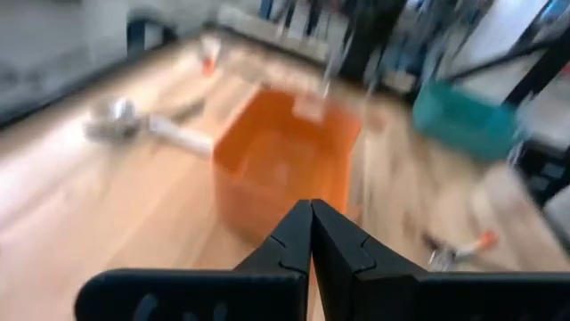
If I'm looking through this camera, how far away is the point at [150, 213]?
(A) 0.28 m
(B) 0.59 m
A

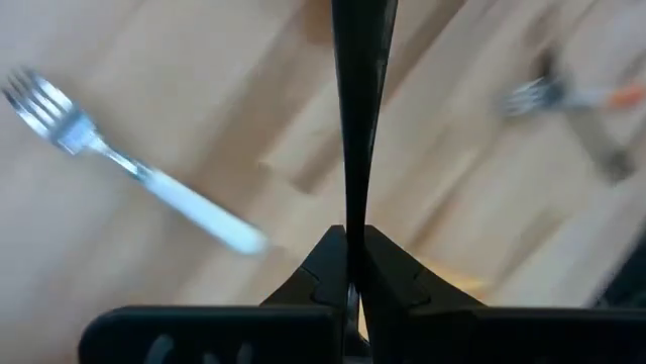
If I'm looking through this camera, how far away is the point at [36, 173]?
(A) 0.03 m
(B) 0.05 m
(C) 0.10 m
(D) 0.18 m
D

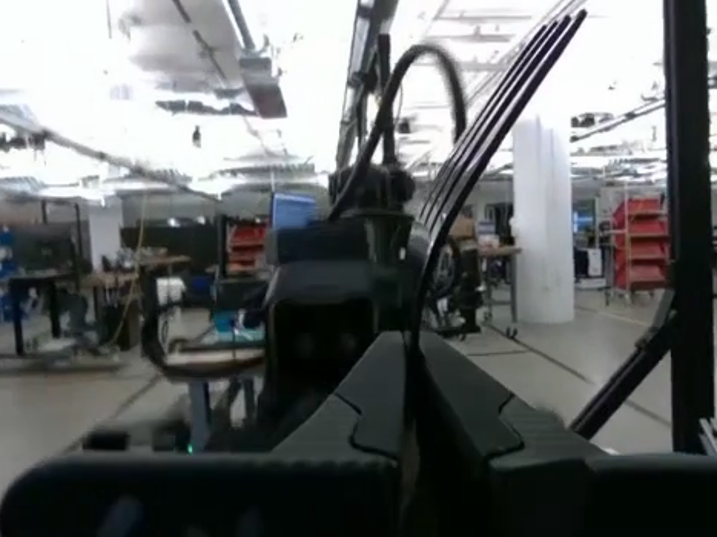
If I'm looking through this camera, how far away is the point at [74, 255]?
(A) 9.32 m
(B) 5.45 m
B

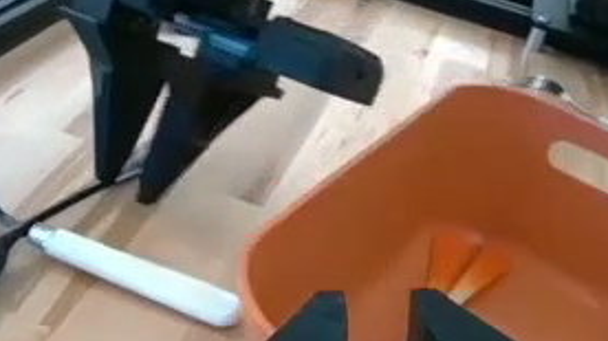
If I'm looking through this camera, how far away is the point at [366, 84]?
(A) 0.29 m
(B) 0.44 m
A

